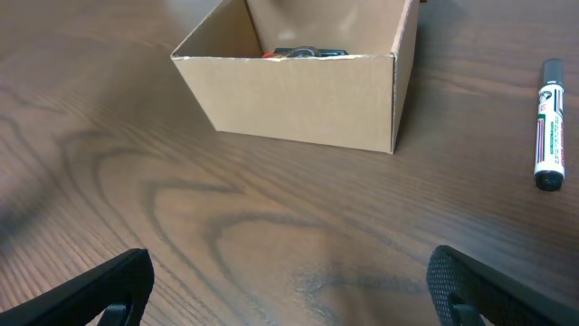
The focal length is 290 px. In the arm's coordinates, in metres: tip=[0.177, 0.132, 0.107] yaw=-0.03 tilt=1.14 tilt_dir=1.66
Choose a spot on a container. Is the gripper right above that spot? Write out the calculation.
Container: pixel (298, 100)
Where the gripper would land: below the picture
Error right in the picture ≈ -0.006 m
Error up in the picture ≈ 0.161 m
Picture right, in the arm's axes = (cos(yaw), sin(yaw)) = (cos(-0.03), sin(-0.03)) = (1.000, -0.030)
Picture up, in the arm's axes = (-sin(yaw), cos(yaw)) = (0.030, 1.000)
Move = error right · picture right + error up · picture up = -0.006 · (1.000, -0.030) + 0.161 · (0.030, 1.000) = (-0.001, 0.161) m
Goal = tip + move = (0.177, 0.132) + (-0.001, 0.161) = (0.176, 0.293) m
Length of the move = √((-0.001)² + 0.161²) = 0.161 m
Lined up (within 0.02 m)? 0.161 ≥ 0.02, so no
